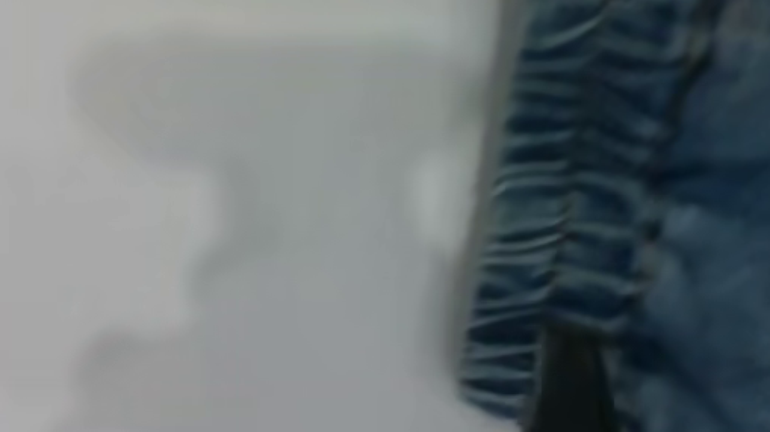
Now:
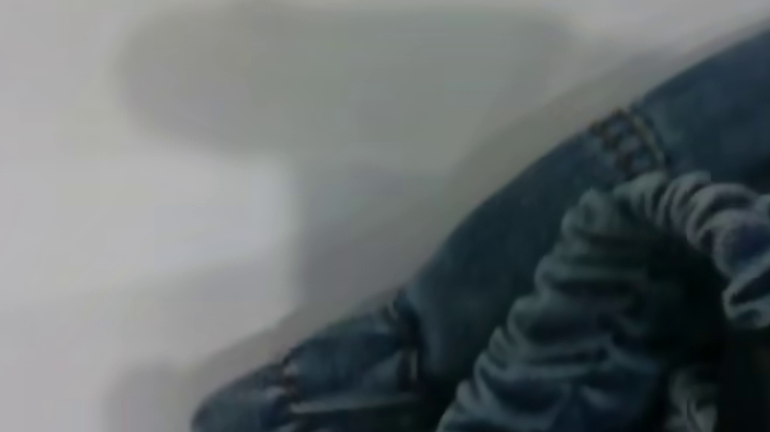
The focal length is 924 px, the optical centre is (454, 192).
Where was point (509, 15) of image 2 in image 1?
out of view
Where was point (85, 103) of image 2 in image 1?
out of view
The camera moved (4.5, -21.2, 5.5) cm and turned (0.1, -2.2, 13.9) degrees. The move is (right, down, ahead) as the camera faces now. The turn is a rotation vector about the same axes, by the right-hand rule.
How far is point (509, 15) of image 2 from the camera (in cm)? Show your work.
In image 1: out of view, so can't triangulate
Estimated depth: about 18.5 cm
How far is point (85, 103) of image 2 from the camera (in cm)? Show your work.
In image 1: out of view, so can't triangulate
Estimated depth: about 17.0 cm
